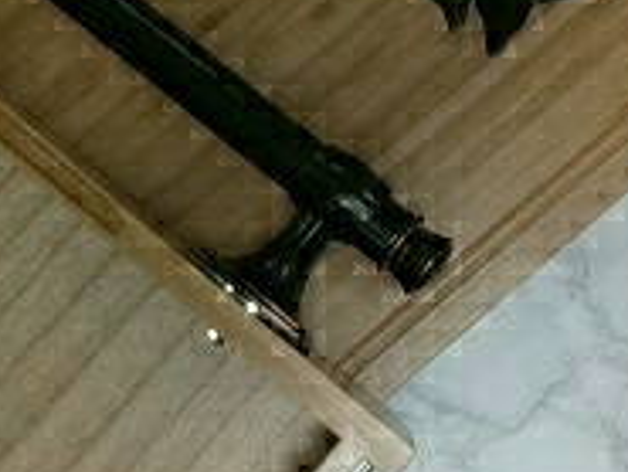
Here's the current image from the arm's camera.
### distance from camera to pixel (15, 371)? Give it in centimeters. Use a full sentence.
The estimated depth of pixel (15, 371) from the camera is 41.9 cm.

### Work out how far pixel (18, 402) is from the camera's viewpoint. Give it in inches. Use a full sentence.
The distance from the camera to pixel (18, 402) is 16.5 in.

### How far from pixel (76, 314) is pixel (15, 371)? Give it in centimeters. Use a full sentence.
distance from pixel (15, 371) to pixel (76, 314) is roughly 3.4 cm

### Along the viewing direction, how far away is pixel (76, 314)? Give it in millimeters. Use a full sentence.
The z-distance from the camera to pixel (76, 314) is 419 mm.

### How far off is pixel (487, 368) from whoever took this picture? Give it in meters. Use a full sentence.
Looking through the camera, pixel (487, 368) is about 0.443 m away.

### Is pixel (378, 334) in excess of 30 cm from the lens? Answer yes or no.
Yes.

